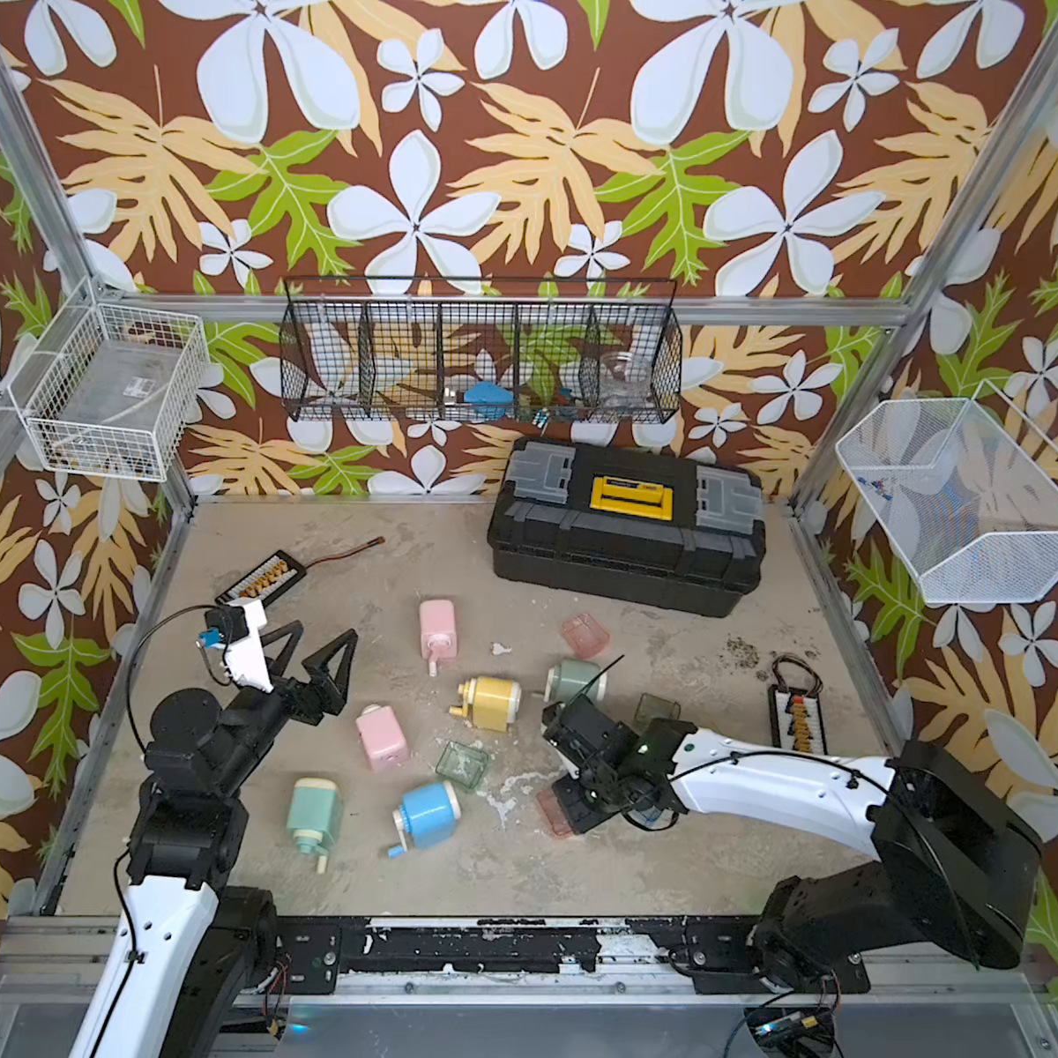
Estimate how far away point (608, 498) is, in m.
0.99
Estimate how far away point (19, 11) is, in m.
0.70
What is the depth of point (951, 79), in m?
0.74
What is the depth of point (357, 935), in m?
0.78
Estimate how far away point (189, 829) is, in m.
0.55
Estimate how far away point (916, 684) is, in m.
0.97
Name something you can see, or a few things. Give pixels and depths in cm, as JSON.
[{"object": "black plastic toolbox", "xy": [660, 528], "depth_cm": 95.4}, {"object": "clear pink tray", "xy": [586, 638], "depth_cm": 103.5}, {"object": "black wire basket", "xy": [526, 352], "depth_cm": 99.2}]
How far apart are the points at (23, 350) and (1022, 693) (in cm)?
127.8
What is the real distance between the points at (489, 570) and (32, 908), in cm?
79.6
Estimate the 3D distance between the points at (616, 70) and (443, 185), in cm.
23.3
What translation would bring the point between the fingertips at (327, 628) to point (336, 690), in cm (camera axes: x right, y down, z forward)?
2.2, 5.7, -6.6
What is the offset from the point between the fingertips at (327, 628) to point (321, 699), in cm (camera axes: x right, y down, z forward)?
0.7, 6.6, -6.5
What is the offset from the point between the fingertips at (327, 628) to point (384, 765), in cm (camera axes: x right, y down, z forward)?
4.7, 19.8, 14.3
